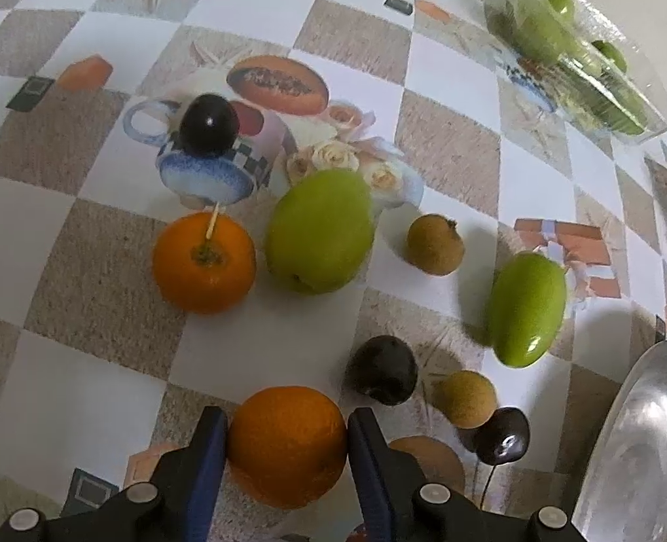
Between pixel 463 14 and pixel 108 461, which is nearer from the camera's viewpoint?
pixel 108 461

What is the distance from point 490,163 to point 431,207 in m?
0.057

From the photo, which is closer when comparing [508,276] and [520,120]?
[508,276]

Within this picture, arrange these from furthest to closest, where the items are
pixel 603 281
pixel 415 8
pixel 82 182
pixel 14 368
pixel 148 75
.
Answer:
pixel 415 8 > pixel 603 281 > pixel 148 75 > pixel 82 182 > pixel 14 368

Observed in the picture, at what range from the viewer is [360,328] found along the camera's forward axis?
0.164 meters

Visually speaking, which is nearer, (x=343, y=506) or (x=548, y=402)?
(x=343, y=506)

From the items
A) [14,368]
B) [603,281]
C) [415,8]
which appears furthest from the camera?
[415,8]

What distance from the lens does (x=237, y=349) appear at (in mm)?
147

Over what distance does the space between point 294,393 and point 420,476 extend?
0.151 feet

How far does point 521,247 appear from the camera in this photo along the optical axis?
203 mm

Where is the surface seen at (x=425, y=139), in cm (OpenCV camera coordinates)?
(5.0, -7.1, 20.4)

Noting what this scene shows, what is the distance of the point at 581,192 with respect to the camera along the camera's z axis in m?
0.237

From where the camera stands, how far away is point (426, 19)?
0.803 feet

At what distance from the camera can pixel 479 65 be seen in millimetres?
243

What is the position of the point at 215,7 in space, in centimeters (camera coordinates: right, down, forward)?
(-6.4, -16.1, 19.7)

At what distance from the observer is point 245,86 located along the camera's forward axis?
184 mm

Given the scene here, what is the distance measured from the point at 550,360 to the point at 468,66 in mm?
191

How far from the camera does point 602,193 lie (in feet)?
0.813

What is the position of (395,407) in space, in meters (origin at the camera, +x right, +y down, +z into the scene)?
(0.027, 0.056, 0.158)

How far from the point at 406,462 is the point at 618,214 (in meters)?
0.274

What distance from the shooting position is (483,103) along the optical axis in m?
0.229

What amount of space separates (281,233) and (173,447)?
0.087 metres
